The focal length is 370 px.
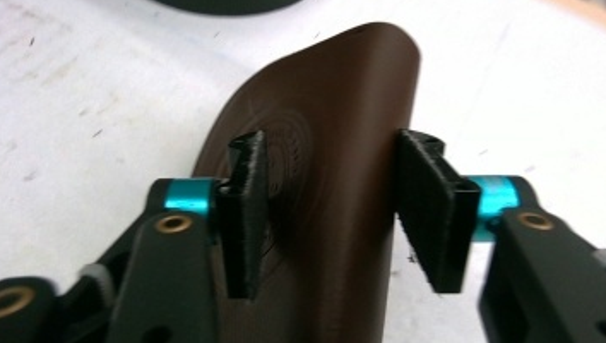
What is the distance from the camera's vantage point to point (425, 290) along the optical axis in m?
0.151

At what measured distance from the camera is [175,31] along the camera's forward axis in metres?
0.213

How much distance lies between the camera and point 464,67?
229 mm

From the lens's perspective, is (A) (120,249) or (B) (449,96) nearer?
(A) (120,249)

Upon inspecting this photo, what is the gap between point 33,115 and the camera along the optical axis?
17.1 cm

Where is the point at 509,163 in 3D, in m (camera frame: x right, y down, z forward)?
(0.107, -0.004, 0.193)

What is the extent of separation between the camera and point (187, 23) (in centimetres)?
21.8

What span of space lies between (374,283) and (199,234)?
0.149ft

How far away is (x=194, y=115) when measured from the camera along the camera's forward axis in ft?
0.601

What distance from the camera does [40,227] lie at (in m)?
0.145

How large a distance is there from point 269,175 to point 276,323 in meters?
0.042

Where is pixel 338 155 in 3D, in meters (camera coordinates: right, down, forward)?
(0.009, -0.004, 0.097)

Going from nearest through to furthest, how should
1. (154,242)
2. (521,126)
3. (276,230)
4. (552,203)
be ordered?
(154,242), (276,230), (552,203), (521,126)

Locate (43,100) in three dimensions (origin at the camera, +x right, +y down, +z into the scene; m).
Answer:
(-0.123, -0.034, 0.177)

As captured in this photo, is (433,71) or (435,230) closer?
(435,230)

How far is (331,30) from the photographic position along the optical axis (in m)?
0.230

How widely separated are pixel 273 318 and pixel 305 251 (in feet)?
0.063

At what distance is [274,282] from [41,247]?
0.102m

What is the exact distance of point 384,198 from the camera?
0.100 meters

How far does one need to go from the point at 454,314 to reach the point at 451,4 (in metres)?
0.213

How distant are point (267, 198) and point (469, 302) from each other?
0.330 feet

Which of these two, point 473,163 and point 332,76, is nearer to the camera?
point 332,76

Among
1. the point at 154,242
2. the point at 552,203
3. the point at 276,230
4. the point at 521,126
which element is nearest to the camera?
the point at 154,242
